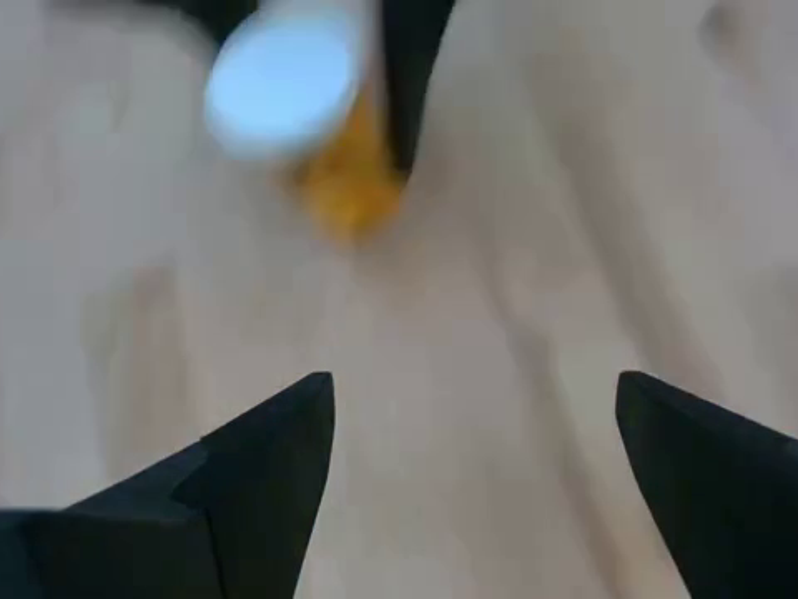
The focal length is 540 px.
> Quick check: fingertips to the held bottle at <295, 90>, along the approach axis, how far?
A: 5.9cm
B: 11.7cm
A
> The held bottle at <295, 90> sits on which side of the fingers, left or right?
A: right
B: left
B
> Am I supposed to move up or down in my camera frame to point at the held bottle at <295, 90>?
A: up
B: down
A
